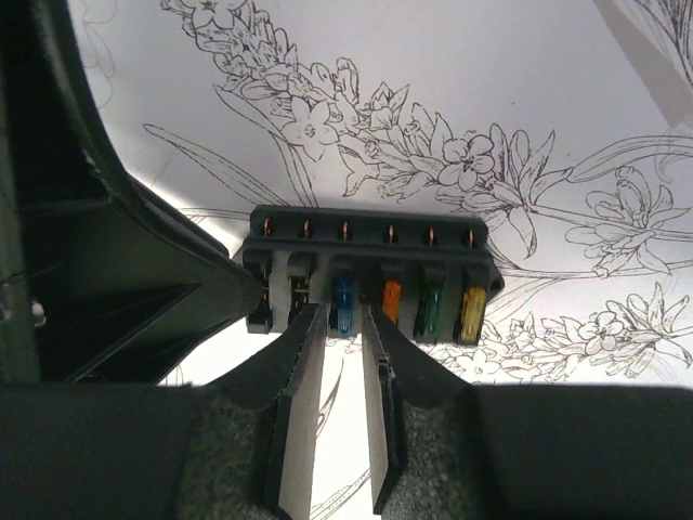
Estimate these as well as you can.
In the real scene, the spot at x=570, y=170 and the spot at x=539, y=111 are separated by 1 inch, point to point.
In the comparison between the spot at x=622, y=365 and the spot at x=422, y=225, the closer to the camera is the spot at x=422, y=225.
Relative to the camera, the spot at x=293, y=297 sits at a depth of 6 inches.
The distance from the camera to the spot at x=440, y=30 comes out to 6 inches.
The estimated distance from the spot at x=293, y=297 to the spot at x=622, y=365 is 6 inches.
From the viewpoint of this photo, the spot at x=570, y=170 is 6 inches away.
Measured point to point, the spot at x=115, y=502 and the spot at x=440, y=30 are 6 inches apart.
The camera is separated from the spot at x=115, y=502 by 1 inch.
